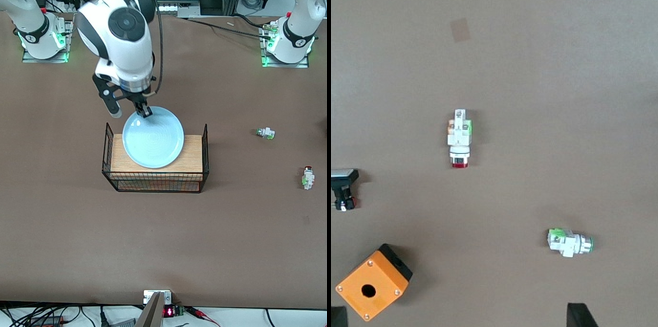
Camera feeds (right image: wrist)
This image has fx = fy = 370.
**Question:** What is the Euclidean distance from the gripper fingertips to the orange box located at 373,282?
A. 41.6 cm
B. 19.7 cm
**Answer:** A.

